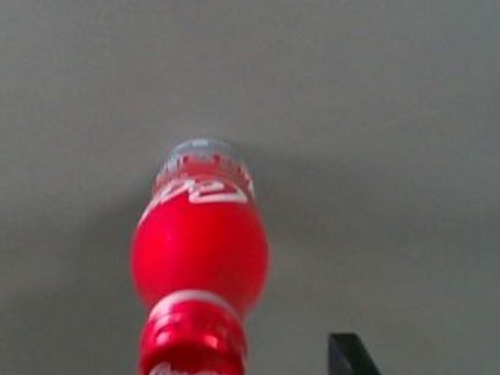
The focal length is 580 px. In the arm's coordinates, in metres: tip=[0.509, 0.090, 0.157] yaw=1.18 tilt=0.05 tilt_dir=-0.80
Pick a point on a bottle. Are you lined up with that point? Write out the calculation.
Bottle: at (198, 252)
Going straight down, the gripper lands at: (153, 345)
Offset right in the image ~ 0.012 m
Offset up in the image ~ 0.013 m
Image right, in the arm's axes = (cos(yaw), sin(yaw)) = (cos(1.18), sin(1.18)) = (0.381, 0.925)
Image up, in the arm's axes = (-sin(yaw), cos(yaw)) = (-0.925, 0.381)
Move = offset right * image right + offset up * image up = 0.012 * (0.381, 0.925) + 0.013 * (-0.925, 0.381) = (-0.007, 0.016) m
New position = tip + move = (0.509, 0.090) + (-0.007, 0.016) = (0.502, 0.106) m
Distance to move = sqrt((-0.007)**2 + 0.016**2) = 0.017 m
Lined up (within 0.02 m)? 0.017 < 0.02, so yes
